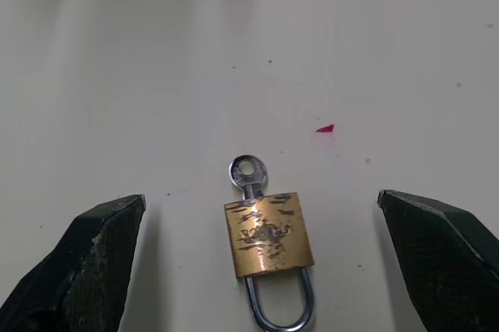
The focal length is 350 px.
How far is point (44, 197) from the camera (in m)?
0.118
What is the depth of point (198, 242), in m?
0.109
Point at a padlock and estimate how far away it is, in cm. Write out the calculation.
Pixel: (268, 236)
Endpoints: (232, 254), (307, 235)
Size in the image = √((307 − 232)² + (254 − 235)²) = 77 px
Physical size ≈ 2.3 cm
Distance from the camera = focal length × physical size ÷ size in the image = 350 × 2.3 ÷ 77 = 10.5 cm
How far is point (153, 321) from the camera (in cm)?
10.2
